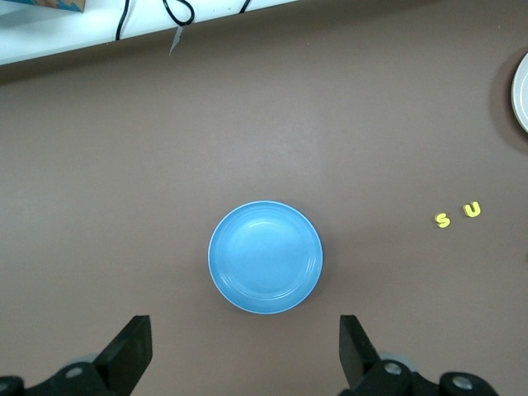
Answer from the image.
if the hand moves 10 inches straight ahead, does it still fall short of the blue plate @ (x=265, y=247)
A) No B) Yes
B
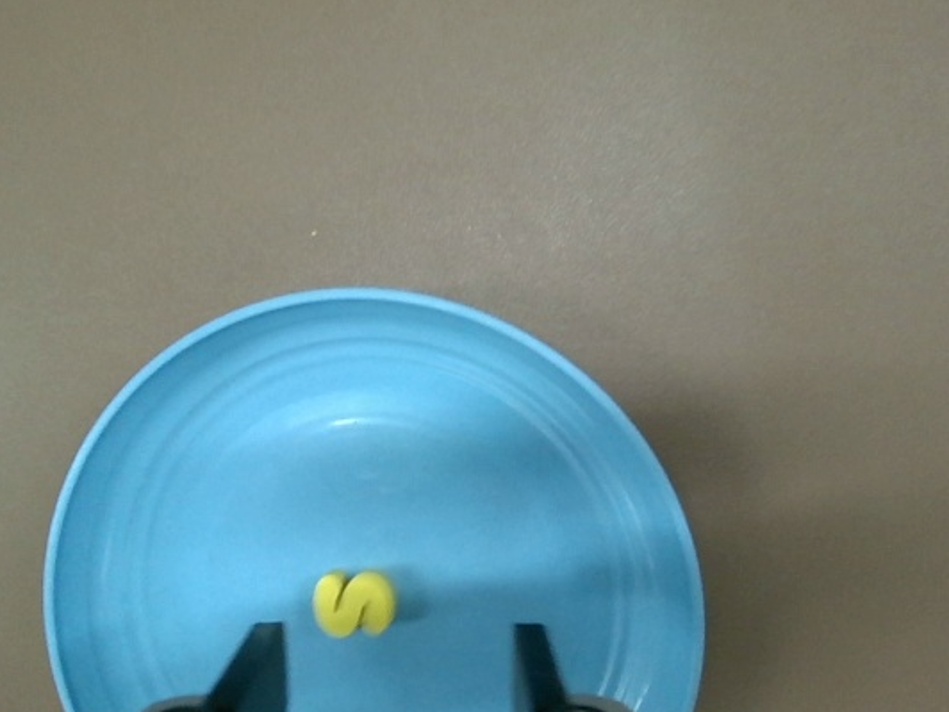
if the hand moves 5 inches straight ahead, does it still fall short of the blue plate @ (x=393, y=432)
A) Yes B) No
B
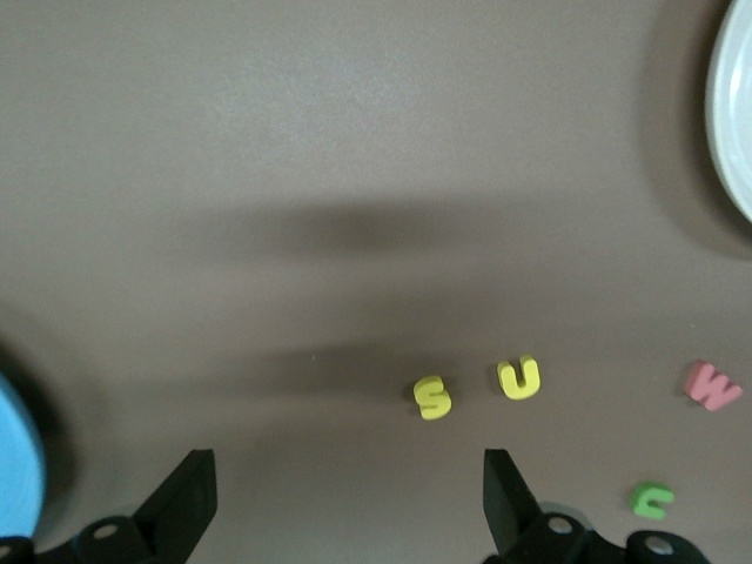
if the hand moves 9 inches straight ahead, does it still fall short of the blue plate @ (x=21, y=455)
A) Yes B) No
B
